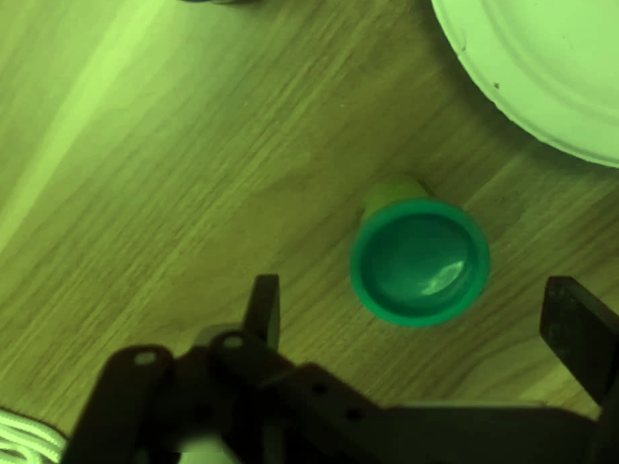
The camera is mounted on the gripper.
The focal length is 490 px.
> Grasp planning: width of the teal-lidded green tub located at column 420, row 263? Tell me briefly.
Something like 2.1in.
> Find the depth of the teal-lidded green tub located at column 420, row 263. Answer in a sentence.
It's roughly 7.2in from the lens.
